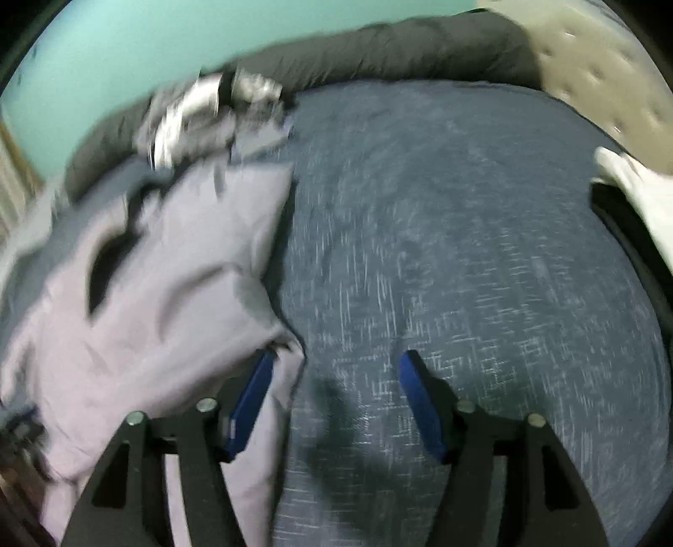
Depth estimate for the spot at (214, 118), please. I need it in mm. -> The range from the camera to the spot at (214, 118) is 388 mm.
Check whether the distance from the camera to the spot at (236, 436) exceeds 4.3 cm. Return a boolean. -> True
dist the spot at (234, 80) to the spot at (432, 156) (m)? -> The direct distance between the spot at (234, 80) and the spot at (432, 156) works out to 0.455 m.
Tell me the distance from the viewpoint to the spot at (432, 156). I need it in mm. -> The estimated depth of the spot at (432, 156) from the camera is 284 mm.
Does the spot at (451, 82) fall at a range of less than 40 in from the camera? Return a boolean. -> True
